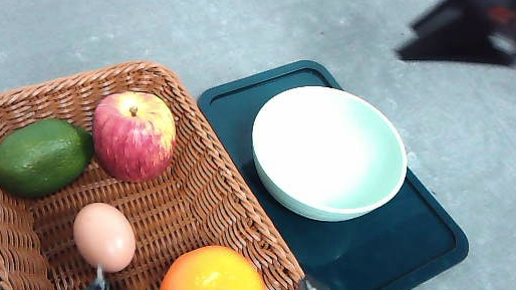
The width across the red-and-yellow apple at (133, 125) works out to 7 cm.
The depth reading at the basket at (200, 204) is 40 cm.
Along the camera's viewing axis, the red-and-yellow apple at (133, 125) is 36 cm out.
